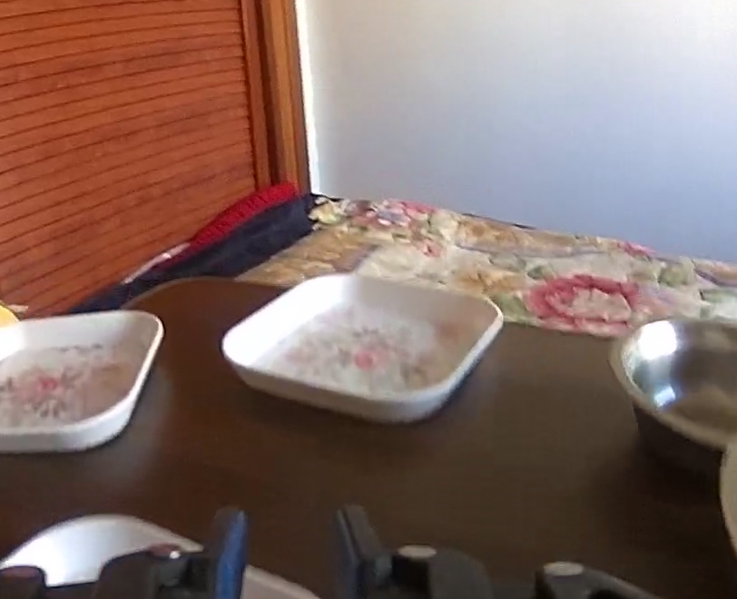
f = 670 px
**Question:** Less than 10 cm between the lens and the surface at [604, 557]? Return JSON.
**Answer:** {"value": false}

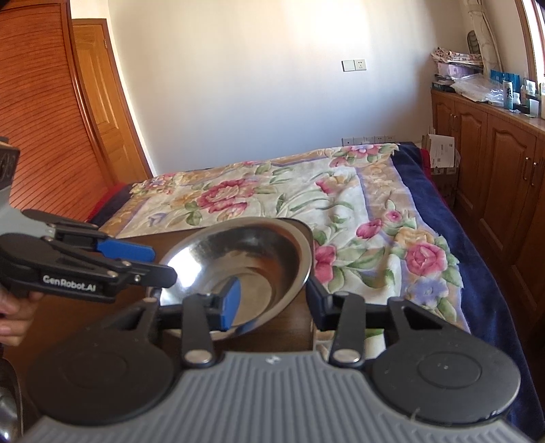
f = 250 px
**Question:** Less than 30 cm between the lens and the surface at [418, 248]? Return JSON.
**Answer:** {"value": false}

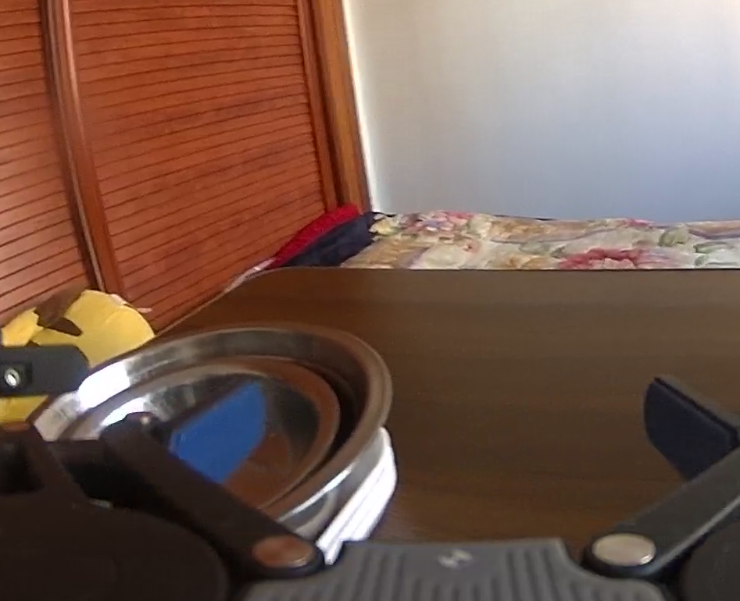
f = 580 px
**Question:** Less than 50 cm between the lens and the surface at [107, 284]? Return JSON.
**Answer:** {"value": false}

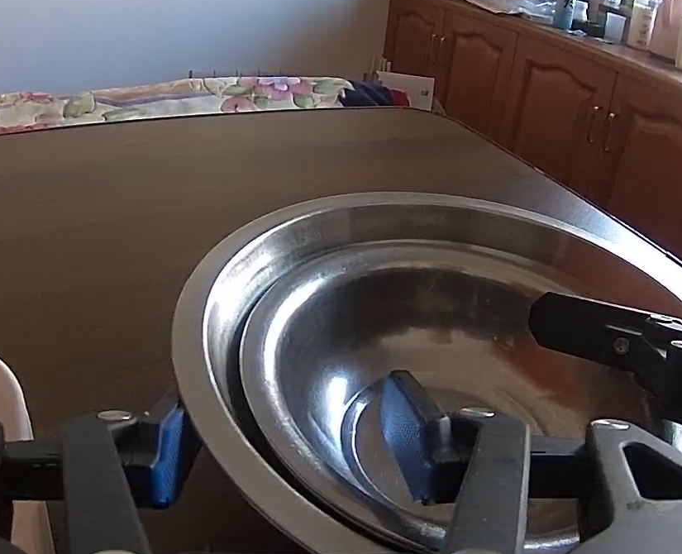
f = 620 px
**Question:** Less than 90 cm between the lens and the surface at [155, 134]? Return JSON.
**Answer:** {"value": true}

